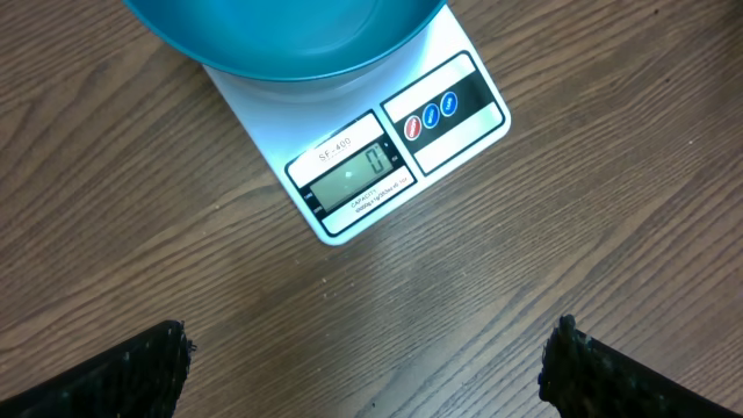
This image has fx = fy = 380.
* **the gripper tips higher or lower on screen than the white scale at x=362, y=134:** lower
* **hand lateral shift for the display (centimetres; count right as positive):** -0.3
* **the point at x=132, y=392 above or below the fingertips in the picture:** below
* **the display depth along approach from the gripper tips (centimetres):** 16.1
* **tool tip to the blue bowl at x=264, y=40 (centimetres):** 20.0
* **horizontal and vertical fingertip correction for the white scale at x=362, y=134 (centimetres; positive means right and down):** -0.6, -0.9
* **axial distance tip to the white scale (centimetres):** 16.8
